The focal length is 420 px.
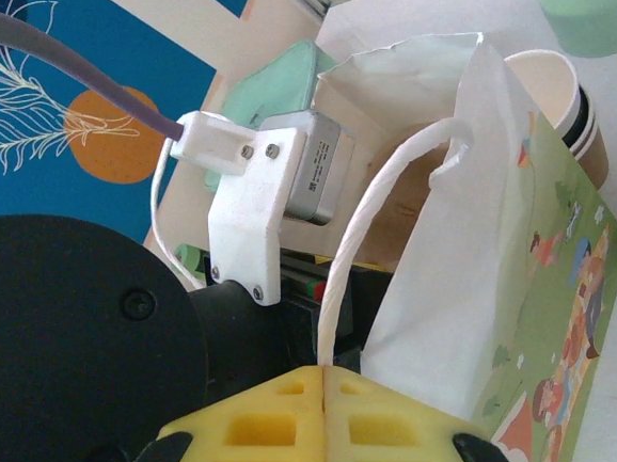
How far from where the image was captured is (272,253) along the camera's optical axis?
0.525 ft

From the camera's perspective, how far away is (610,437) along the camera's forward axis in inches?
11.77

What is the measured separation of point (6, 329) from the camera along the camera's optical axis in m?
0.07

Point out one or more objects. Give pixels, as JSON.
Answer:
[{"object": "white handle", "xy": [375, 209]}]

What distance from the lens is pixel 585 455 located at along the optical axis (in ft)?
1.00

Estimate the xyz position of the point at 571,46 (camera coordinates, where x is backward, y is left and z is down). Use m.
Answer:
(-0.409, -0.261, -0.183)

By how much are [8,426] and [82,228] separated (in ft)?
0.12

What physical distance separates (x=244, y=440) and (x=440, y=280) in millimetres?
93

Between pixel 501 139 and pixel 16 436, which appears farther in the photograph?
pixel 501 139

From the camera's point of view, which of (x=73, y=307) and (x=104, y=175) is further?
(x=104, y=175)

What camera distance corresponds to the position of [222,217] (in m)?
0.18

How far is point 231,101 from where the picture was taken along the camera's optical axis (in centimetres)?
78.5

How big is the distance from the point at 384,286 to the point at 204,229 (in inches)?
26.89

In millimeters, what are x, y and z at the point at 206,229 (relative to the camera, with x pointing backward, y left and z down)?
(-825, 199, -2)

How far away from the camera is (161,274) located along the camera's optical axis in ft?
0.30

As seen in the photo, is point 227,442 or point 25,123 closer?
point 227,442

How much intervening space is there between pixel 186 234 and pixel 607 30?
0.69m

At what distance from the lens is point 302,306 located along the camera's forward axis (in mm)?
155
